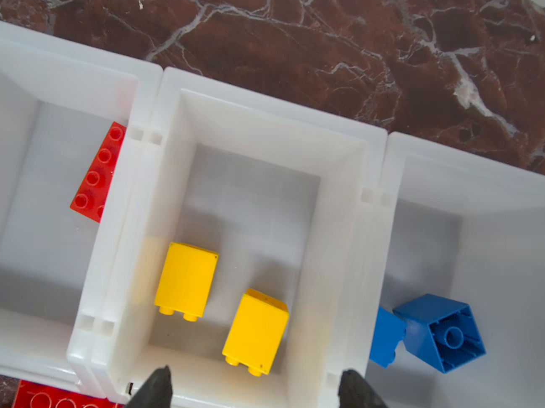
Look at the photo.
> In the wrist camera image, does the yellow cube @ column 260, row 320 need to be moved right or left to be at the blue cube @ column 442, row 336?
right
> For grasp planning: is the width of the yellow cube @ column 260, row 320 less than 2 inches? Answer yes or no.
yes
